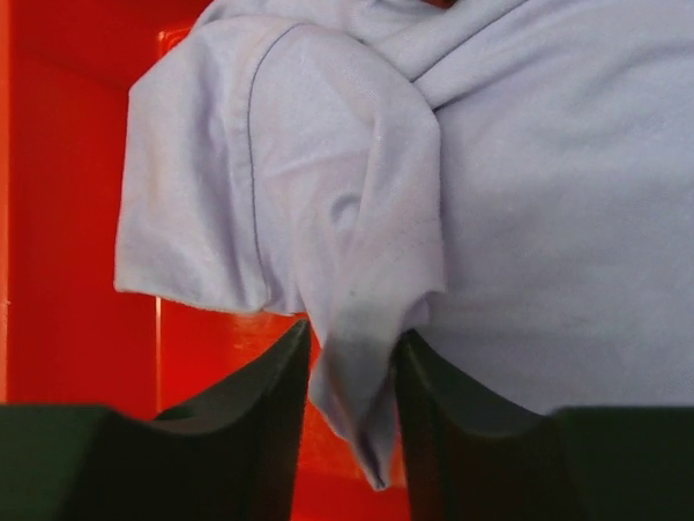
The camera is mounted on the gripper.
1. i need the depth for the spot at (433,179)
approx. 0.151 m
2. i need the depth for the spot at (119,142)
approx. 0.226 m
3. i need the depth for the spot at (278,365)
approx. 0.101 m
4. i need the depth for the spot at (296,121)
approx. 0.181 m
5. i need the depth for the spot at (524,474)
approx. 0.038 m
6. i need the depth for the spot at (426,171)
approx. 0.152 m
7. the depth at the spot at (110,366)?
approx. 0.220 m
